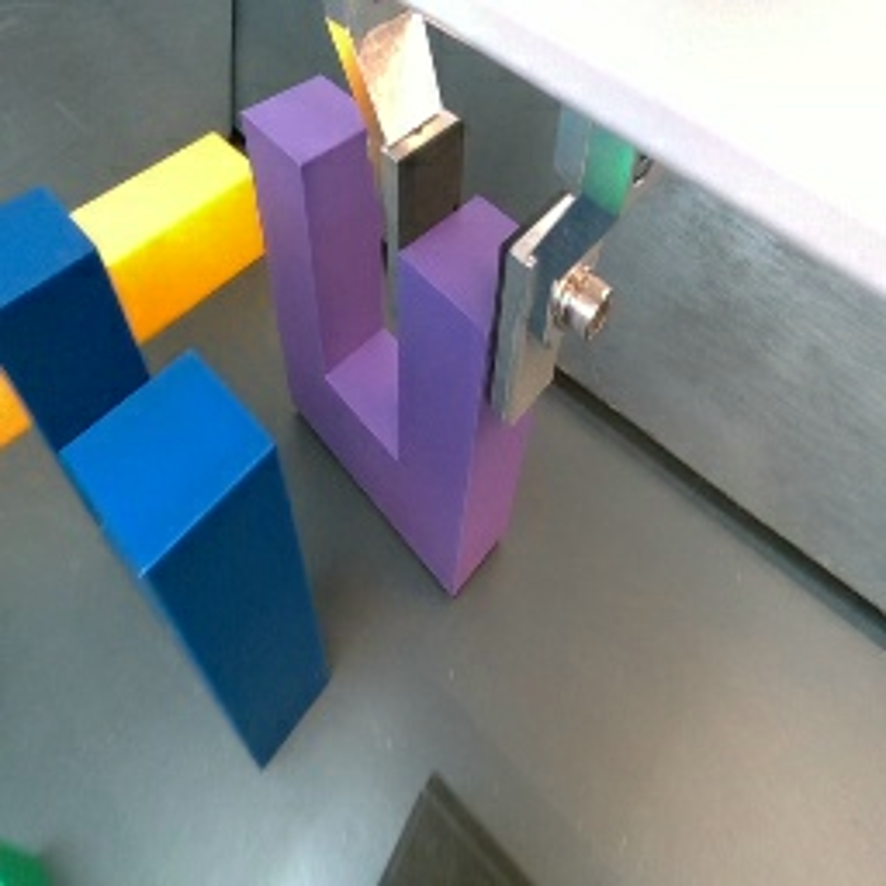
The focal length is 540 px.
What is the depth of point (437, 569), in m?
0.205
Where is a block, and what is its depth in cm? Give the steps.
Location: (181, 479)
Edges: (157, 604), (289, 516)
Span in pixels = √((289 - 157)² + (604 - 516)²) = 159 px
True span ≈ 3.1 cm
Distance from the camera = focal length × true span / span in pixels = 540 × 3.1 / 159 = 10.5 cm
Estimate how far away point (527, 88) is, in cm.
25.4
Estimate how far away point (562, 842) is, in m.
0.167
